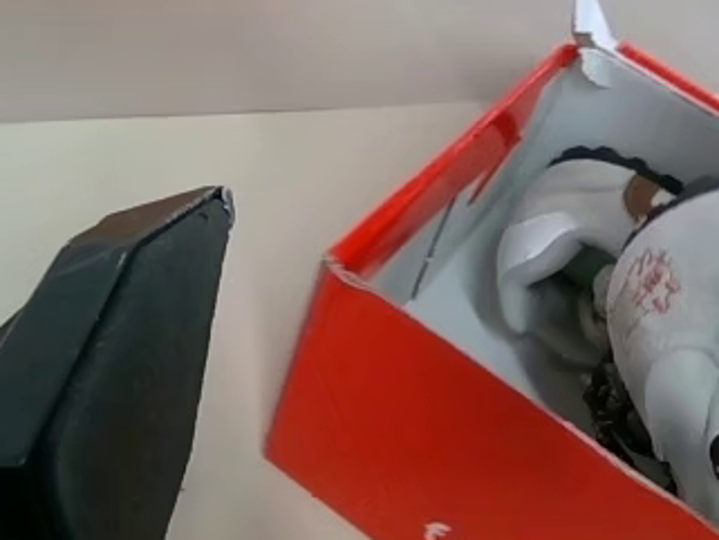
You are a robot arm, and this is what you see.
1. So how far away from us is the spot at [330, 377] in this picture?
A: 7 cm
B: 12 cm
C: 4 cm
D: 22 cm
D
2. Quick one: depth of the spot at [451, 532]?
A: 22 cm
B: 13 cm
A
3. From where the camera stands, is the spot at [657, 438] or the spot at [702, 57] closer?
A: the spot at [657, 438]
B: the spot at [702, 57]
A
